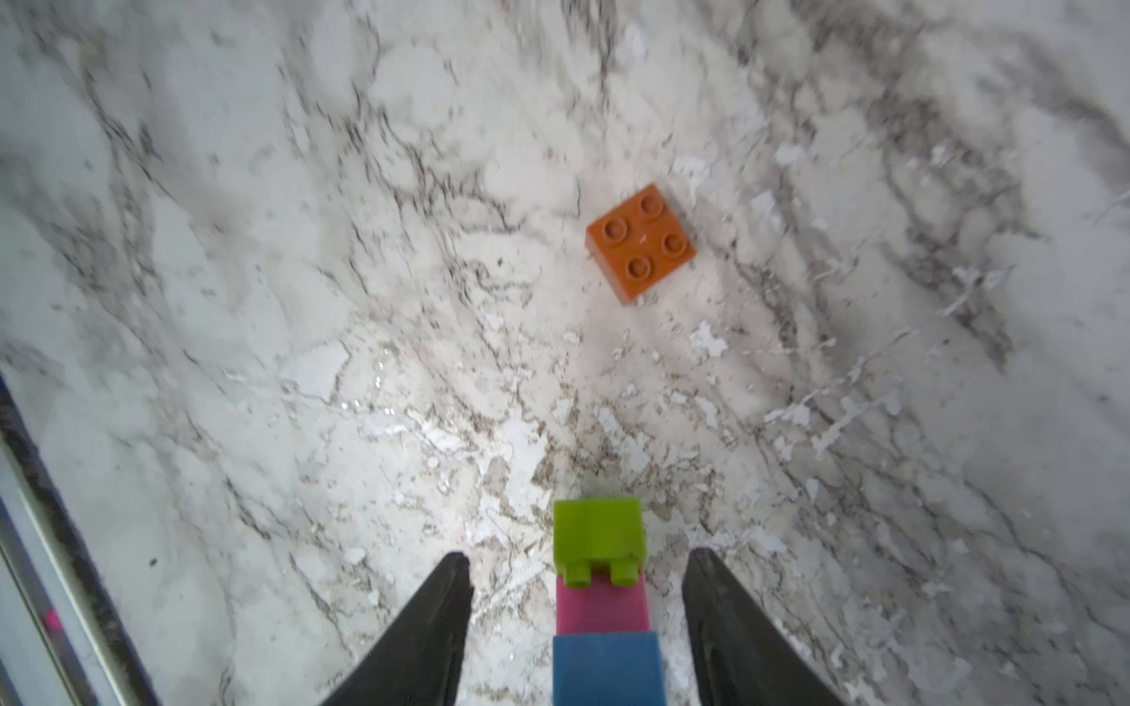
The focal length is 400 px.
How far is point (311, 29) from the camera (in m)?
0.18
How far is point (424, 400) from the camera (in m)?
0.17
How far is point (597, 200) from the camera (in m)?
0.17
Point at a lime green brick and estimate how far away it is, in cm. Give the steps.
Location: (598, 528)
Edge pixels: (553, 544), (645, 541)
Size in the image = √((645 − 553)² + (544 − 541)²) = 92 px
True size ≈ 3.1 cm
Distance = focal length × true size / size in the image = 400 × 3.1 / 92 = 13.5 cm
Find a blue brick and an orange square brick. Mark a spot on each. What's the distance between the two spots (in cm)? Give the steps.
Blue brick: pixel (606, 668), depth ≈ 11.4 cm
Orange square brick: pixel (637, 241), depth ≈ 15.3 cm
Difference in the image plane ≈ 12.6 cm
Depth difference = 15.3 − 11.4 = 3.9 cm
Distance = √(difference in the image plane² + depth difference²) = √(12.6² + 3.9²) = 13.2 cm
